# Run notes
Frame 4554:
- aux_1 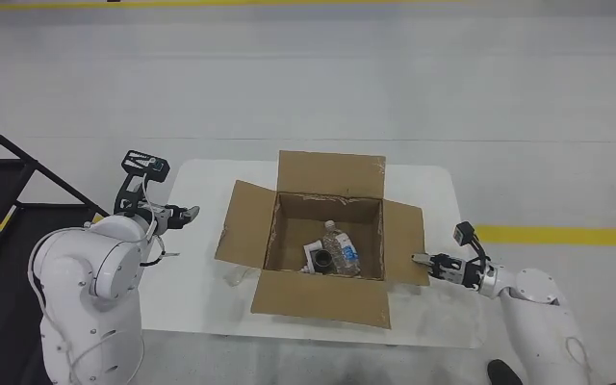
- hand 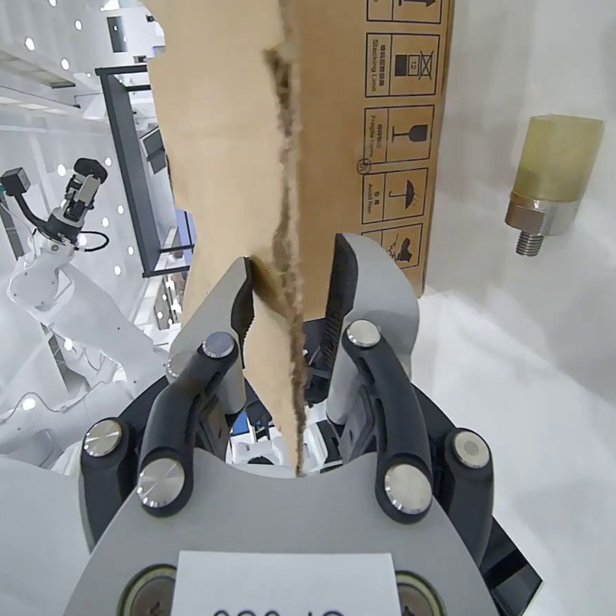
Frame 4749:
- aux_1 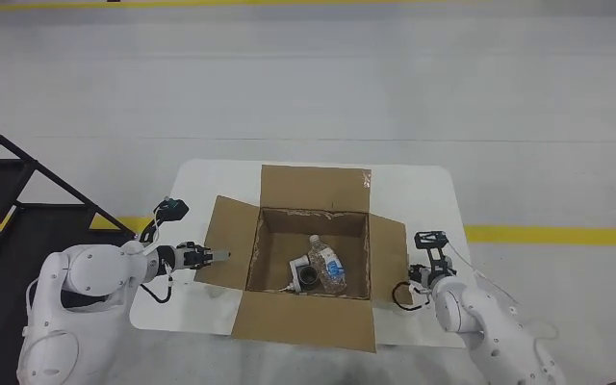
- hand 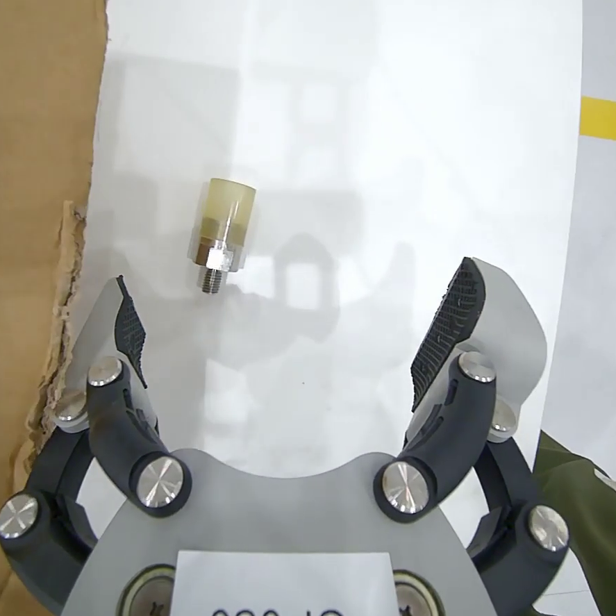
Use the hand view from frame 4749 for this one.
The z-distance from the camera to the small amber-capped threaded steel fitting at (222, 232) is 0.18 metres.
